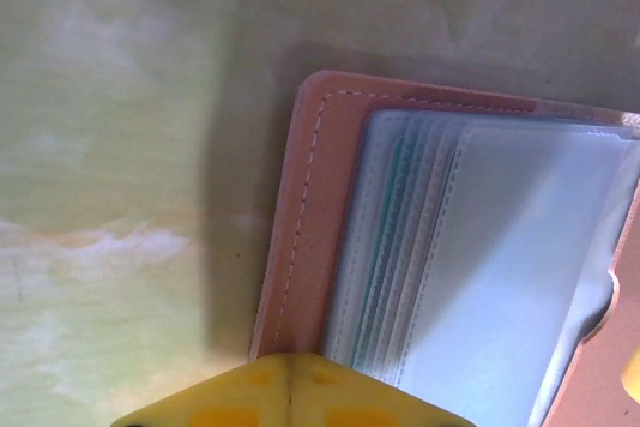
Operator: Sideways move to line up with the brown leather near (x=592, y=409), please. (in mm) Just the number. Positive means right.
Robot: 96
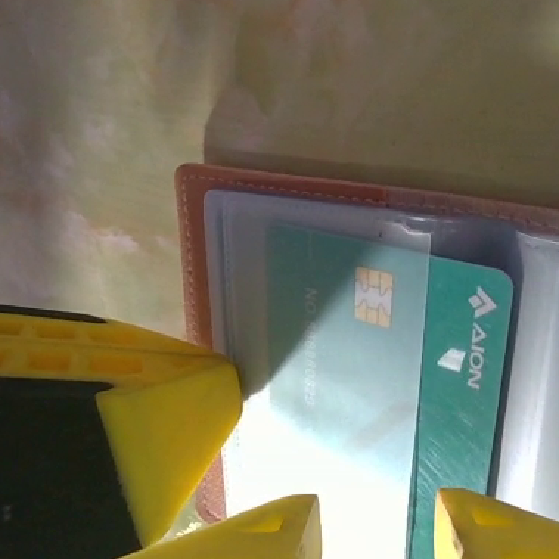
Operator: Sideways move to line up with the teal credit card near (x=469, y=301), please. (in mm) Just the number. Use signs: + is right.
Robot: 17
